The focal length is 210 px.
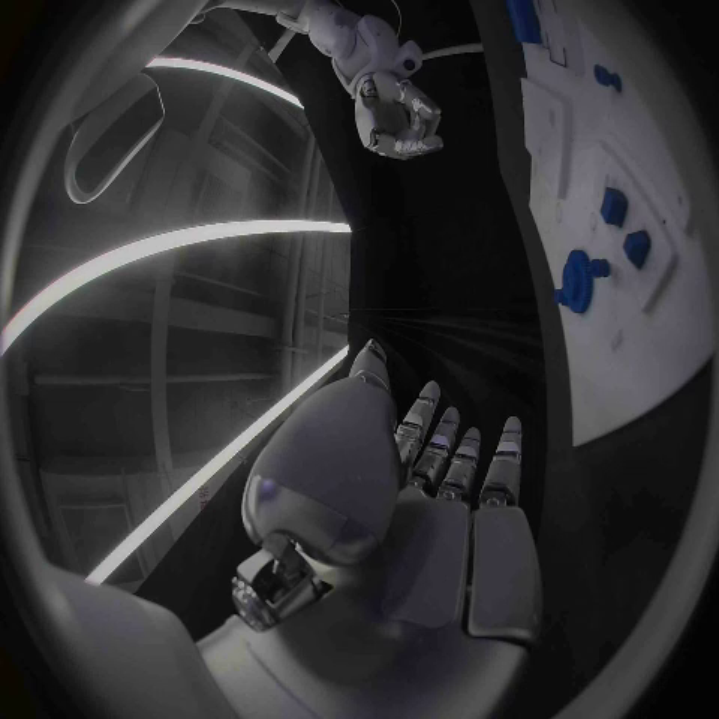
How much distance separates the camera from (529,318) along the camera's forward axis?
0.814 metres

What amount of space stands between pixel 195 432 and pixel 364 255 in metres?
2.342

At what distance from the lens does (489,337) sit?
0.929 meters

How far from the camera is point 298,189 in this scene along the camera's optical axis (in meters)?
2.415

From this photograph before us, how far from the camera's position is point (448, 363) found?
3.323 ft

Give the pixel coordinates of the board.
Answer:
(659, 322)

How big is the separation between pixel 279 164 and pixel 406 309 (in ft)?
8.374

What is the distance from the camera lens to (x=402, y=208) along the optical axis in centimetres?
123.3

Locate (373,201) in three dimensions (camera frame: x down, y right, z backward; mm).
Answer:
(-918, 75, -1296)

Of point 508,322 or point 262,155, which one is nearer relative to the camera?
point 508,322

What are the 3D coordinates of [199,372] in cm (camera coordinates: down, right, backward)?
(9.9, -173.5, -175.5)

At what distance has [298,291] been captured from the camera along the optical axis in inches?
99.62

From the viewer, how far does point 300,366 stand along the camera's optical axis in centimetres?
261.7

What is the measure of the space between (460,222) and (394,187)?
1.547 ft

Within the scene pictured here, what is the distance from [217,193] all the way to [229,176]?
260 millimetres

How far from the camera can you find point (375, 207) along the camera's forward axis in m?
1.325

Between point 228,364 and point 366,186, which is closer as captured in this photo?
point 366,186
